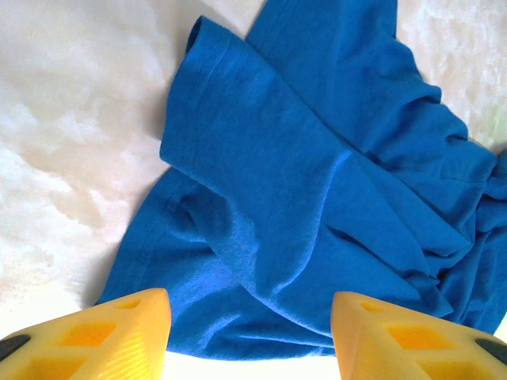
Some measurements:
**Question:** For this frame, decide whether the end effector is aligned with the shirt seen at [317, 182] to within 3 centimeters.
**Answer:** no

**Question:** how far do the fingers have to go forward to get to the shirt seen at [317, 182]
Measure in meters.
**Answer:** 0.124 meters or so.

